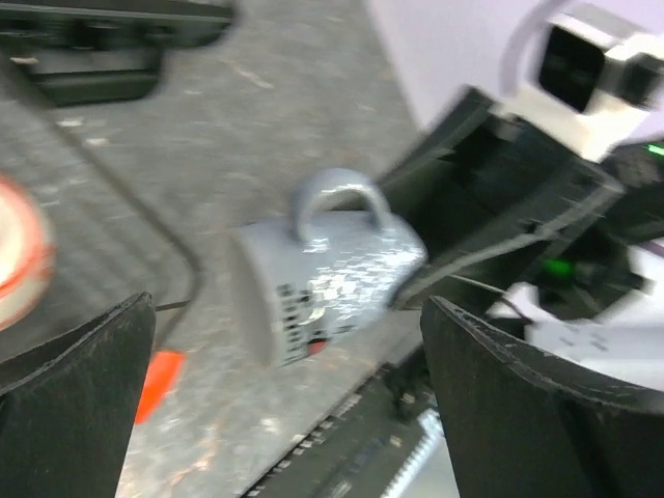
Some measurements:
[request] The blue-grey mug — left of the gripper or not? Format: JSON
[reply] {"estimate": false}
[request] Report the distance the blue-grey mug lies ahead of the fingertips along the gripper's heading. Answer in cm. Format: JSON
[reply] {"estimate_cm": 3.2}
